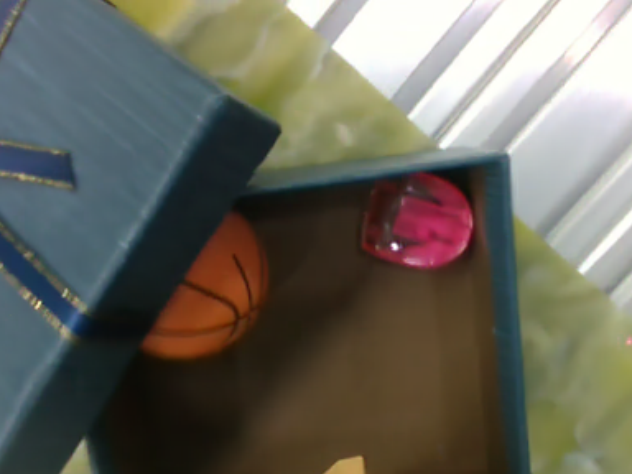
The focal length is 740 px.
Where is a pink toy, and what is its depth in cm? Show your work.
Pixel: (417, 229)
Edge pixels: (369, 207), (471, 233)
Size in the image = √((471 − 369)² + (233 − 207)²) = 105 px
Physical size ≈ 4.1 cm
Distance from the camera = focal length × physical size ÷ size in the image = 740 × 4.1 ÷ 105 = 28.9 cm
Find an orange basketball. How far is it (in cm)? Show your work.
Pixel: (209, 316)
Edge pixels: (182, 357), (257, 240)
Size in the image = √((257 − 182)² + (357 − 240)²) = 139 px
Physical size ≈ 4.8 cm
Distance from the camera = focal length × physical size ÷ size in the image = 740 × 4.8 ÷ 139 = 25.6 cm
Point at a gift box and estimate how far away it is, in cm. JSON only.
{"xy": [45, 157], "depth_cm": 20.5}
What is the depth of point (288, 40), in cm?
28.4
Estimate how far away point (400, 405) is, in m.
0.32
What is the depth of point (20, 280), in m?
0.21
